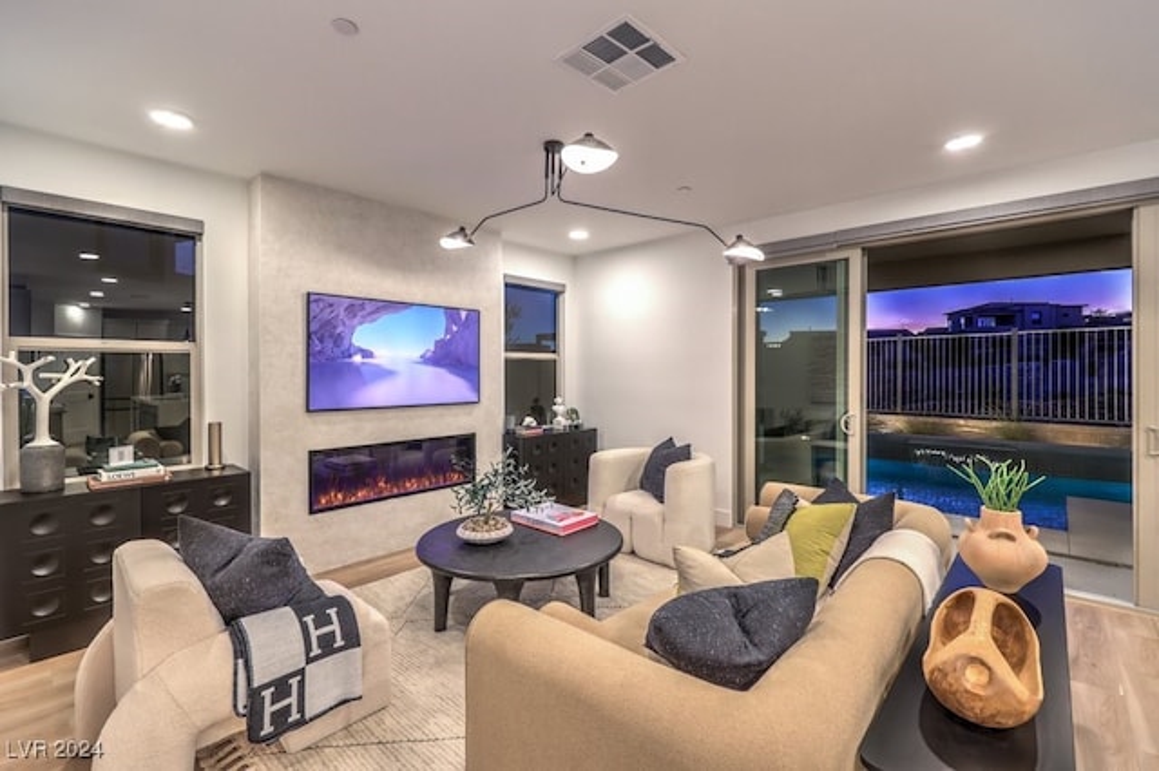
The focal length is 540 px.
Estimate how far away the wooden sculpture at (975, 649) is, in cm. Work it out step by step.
Edge pixels: (982, 587), (982, 727)
Physical span ≈ 30.7 cm
Span in pixels = 727 - 587 = 140 px
Depth = focal length · physical span / span in pixels = 540 · 30.7 / 140 = 118.4 cm
